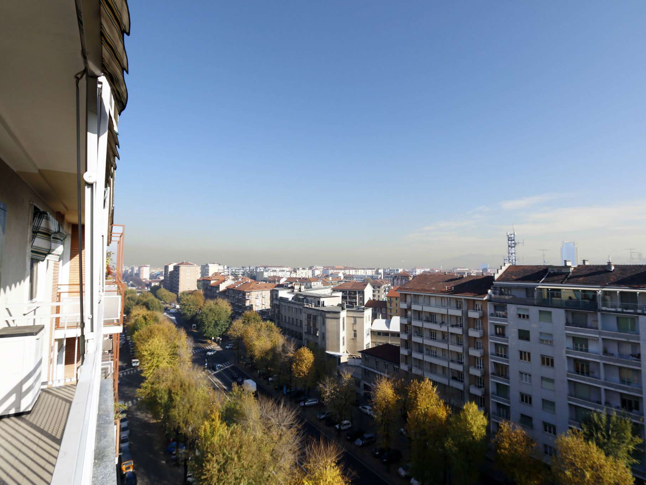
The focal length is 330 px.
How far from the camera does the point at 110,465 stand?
3.27 m

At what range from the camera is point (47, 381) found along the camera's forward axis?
207 inches

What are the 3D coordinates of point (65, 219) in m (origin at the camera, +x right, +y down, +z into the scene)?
(-6.25, -0.56, 8.43)

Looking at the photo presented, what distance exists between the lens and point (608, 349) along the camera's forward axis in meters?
16.9

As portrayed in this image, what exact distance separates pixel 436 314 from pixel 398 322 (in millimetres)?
11822

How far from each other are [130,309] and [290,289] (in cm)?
3037

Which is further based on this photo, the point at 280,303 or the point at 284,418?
the point at 280,303

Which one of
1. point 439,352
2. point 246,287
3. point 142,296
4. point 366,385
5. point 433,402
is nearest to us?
point 433,402

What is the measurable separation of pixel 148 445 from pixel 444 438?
19247 mm

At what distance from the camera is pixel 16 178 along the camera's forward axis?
175 inches

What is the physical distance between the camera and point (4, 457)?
2.91 m

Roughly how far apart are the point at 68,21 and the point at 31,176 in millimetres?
3830

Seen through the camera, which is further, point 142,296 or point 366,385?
point 142,296

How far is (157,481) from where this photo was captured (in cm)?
1900

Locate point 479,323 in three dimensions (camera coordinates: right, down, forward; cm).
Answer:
(1109, 571, 2289)

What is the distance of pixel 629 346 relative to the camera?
16.3 meters

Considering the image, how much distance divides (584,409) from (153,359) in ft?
89.1

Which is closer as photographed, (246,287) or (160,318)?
(160,318)

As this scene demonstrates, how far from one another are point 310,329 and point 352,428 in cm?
1726

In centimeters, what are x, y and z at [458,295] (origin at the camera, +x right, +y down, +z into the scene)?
(1007, 389, 2404)

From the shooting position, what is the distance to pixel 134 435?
23927mm

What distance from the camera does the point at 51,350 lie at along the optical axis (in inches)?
266

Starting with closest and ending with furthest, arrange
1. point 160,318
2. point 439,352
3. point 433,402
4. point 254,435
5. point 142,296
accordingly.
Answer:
point 254,435, point 433,402, point 439,352, point 160,318, point 142,296
